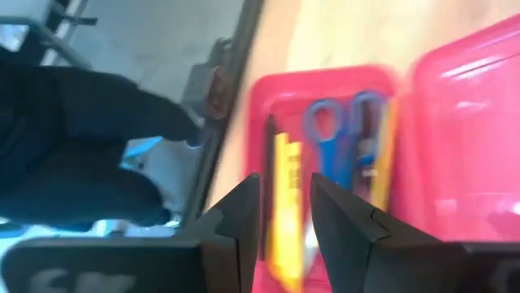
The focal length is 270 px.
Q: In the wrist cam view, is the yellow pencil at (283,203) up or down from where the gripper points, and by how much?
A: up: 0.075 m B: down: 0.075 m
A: B
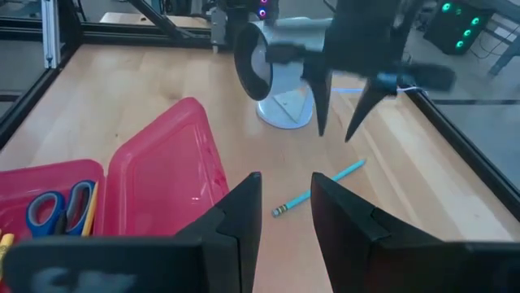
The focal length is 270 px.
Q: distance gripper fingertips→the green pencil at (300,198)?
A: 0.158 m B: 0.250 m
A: B
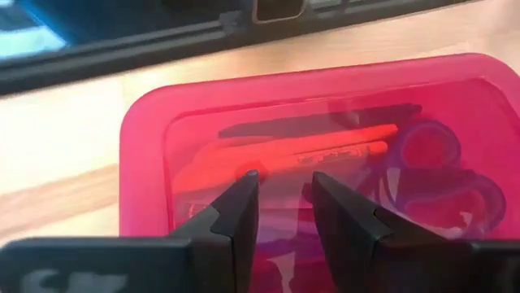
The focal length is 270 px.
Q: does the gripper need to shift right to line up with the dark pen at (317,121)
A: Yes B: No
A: A
